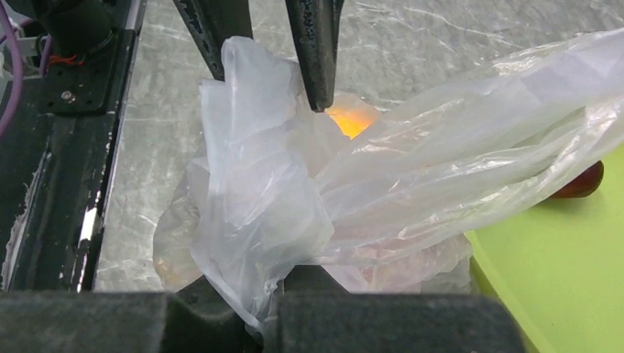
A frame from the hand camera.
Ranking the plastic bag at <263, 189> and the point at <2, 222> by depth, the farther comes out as the point at <2, 222>.
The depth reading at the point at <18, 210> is 13.6 inches.
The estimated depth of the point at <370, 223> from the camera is 5.2 inches.
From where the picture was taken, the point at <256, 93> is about 4.3 inches away.
